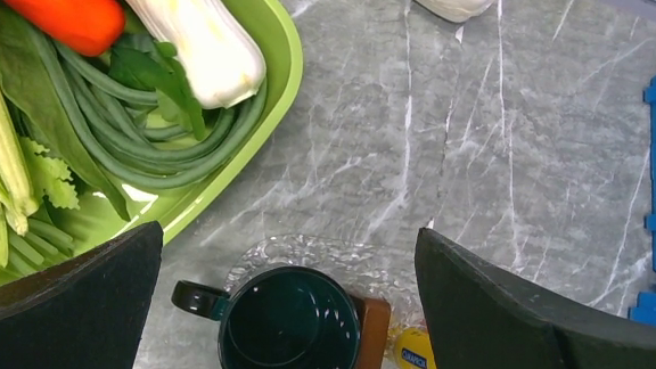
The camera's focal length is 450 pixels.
**Question:** How long is it, the slim handle at pixel x=201, y=300?
**Answer:** 1.3 inches

**Question:** depth from camera for the slim handle at pixel x=201, y=300
**Answer:** 11.0 inches

**Question:** Find the true width of the slim handle at pixel x=201, y=300.
**Answer:** 0.7 inches

**Question:** Quick check: how far is the small brown block at pixel x=372, y=311 from the slim handle at pixel x=201, y=300?
**Answer:** 4.4 inches

